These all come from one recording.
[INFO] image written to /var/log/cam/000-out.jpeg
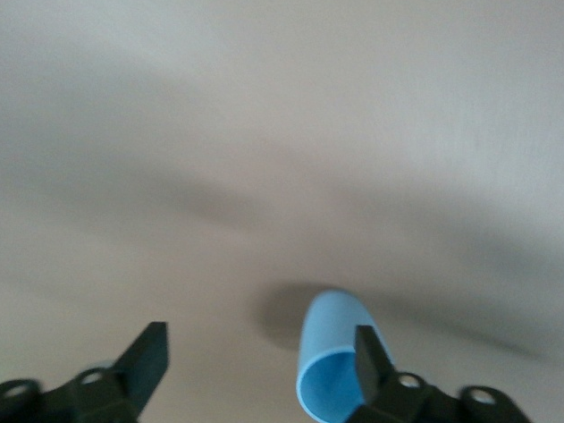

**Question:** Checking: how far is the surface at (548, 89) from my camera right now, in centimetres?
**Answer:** 28.7 centimetres

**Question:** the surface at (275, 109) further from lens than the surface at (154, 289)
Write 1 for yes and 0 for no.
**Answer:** 0

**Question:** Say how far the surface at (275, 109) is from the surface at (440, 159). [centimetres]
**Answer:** 15.3 centimetres

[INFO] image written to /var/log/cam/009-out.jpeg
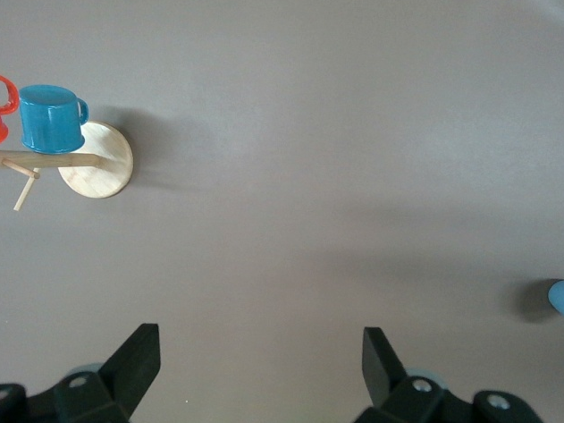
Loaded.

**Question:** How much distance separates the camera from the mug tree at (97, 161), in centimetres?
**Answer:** 57.9 centimetres

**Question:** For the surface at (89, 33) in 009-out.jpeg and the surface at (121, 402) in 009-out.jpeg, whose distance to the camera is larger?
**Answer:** the surface at (89, 33) in 009-out.jpeg

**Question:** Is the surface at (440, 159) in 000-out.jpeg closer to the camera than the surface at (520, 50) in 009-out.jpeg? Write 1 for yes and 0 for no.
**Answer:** 1

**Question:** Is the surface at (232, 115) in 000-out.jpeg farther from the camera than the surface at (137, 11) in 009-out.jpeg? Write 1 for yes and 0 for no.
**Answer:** 0

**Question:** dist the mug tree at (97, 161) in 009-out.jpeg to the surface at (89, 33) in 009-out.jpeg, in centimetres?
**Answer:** 20.8 centimetres

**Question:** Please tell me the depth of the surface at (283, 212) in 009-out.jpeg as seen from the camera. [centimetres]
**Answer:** 60.2 centimetres

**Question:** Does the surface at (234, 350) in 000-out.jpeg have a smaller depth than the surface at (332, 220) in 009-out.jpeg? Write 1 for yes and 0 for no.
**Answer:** 1

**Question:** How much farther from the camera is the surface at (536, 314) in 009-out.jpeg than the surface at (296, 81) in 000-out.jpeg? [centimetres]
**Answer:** 32.1 centimetres

